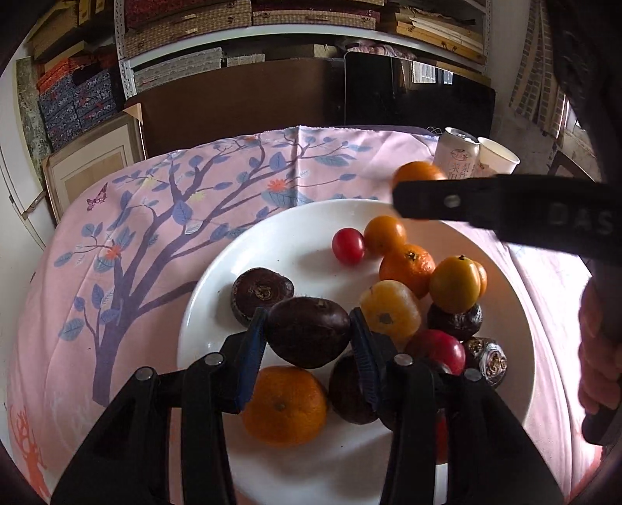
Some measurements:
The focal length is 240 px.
The dark brown fruit at (x=306, y=330) sits 102 mm from the camera.
Between the spot at pixel (x=351, y=272) and the orange at (x=418, y=173), the one that comes first in depth is the orange at (x=418, y=173).
The distance separating the orange at (x=418, y=173) and the white plate at (x=295, y=237) is roughly 120 mm.
